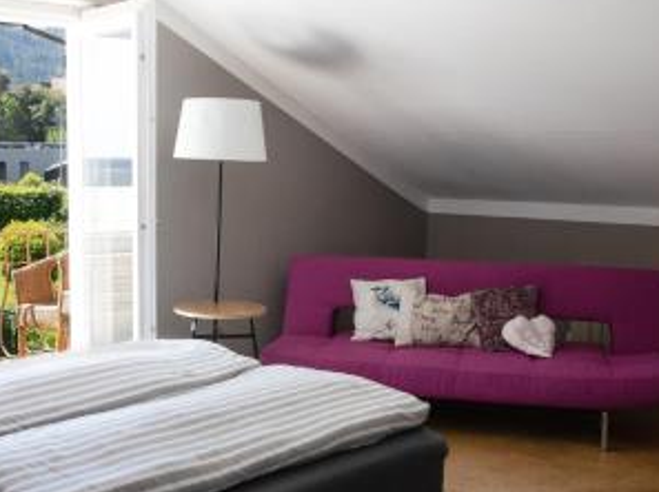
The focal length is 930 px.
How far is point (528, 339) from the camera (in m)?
4.508
